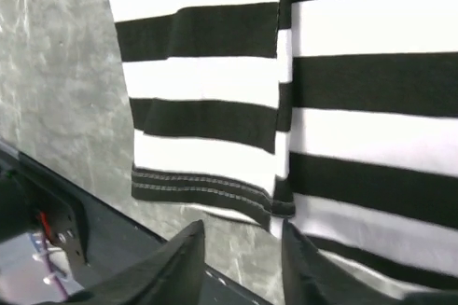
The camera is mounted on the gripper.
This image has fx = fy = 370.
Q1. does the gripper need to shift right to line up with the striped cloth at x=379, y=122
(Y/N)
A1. Y

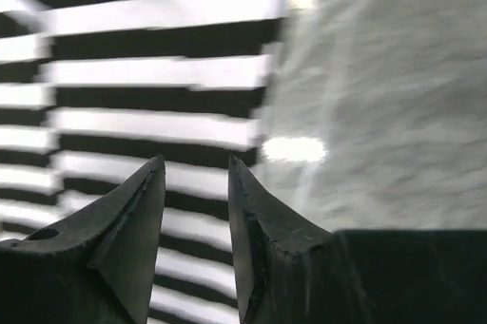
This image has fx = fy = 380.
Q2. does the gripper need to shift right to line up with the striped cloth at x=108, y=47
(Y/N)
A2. N

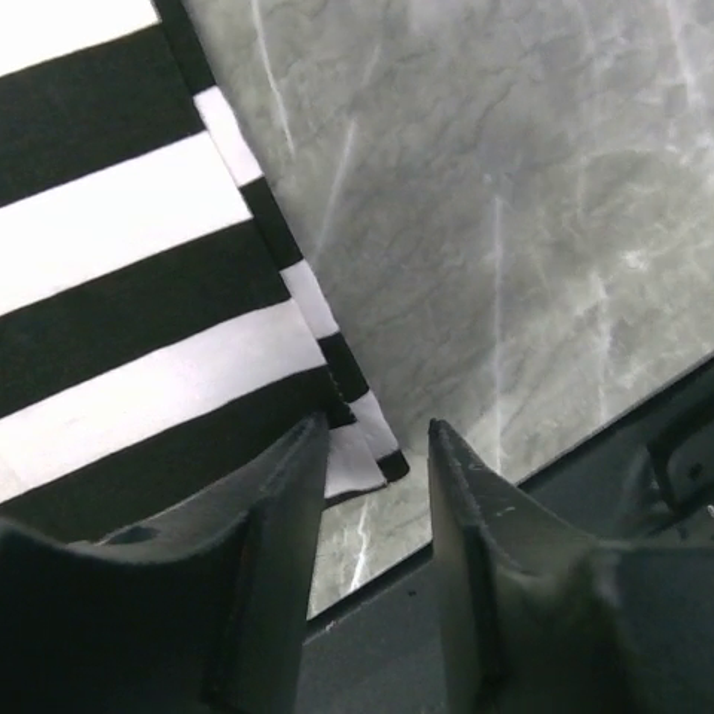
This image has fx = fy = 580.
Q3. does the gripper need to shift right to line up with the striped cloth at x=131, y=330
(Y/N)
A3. N

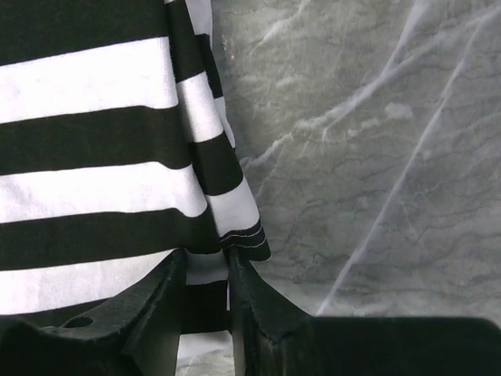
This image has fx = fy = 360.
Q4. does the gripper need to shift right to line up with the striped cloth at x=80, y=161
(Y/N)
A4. N

